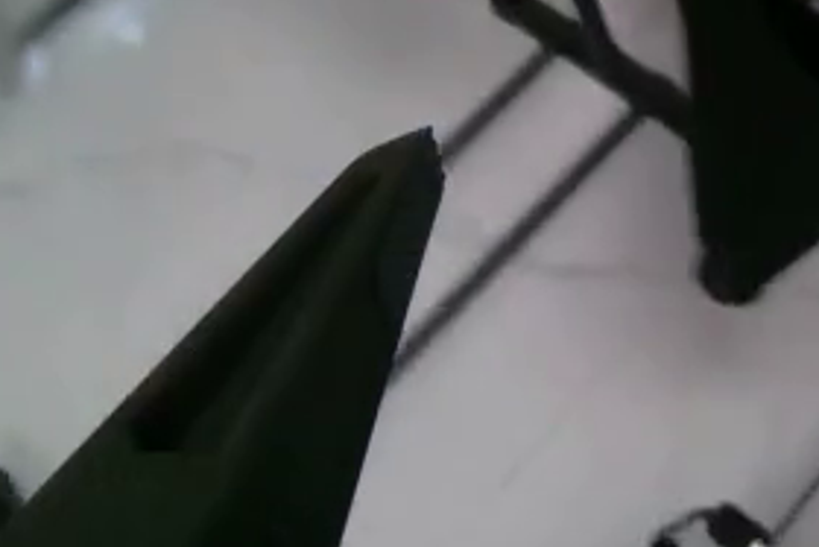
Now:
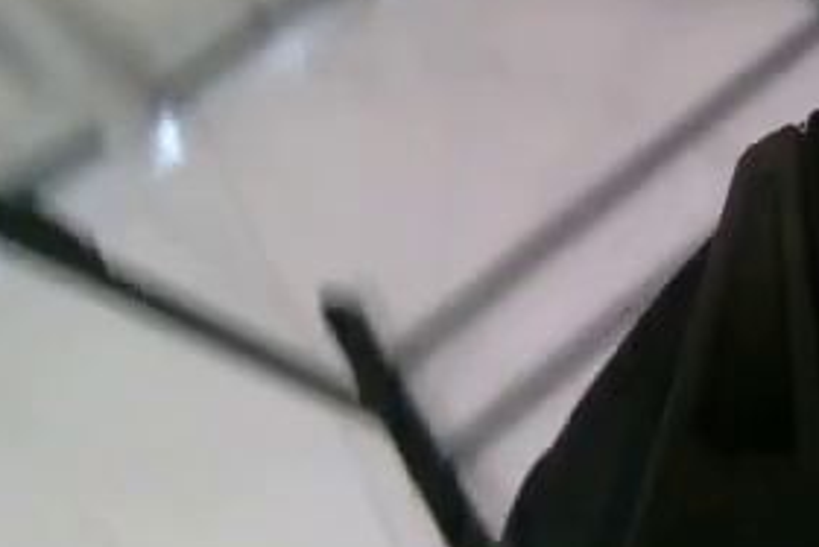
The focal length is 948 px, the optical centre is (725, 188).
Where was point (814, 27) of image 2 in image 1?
[529, 71]
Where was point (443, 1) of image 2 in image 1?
[104, 96]
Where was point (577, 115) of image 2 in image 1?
[270, 204]
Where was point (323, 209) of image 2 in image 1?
out of view
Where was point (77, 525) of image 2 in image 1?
out of view
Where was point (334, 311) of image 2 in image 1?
out of view
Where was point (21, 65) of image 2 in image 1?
out of view
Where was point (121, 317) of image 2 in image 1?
out of view
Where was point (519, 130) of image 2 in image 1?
[201, 231]
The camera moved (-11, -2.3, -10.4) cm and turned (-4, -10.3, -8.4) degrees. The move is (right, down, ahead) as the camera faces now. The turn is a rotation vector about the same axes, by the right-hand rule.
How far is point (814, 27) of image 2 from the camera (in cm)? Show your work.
Same point in image 1: (529, 71)
Lens distortion: small
Without the rotation = (529, 71) rotated by (4, 10.3, 8.4) degrees = (724, -9)
Shift in x = 724 - 814 = -90 px
Pixels from centre = 724 - 725 = -1 px
Depth = (focal length * move right - pixels from centre * move ahead) / shift = (948 * (-11) - (-1) * (-10.4)) / (-90) = (-10428 - 10.4) / (-90) = -10438.4 / (-90) = 116.0 cm
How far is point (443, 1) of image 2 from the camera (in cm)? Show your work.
Same point in image 1: (104, 96)
Lens distortion: too large to triangulate
Depth by eye ≈ 134.5 cm
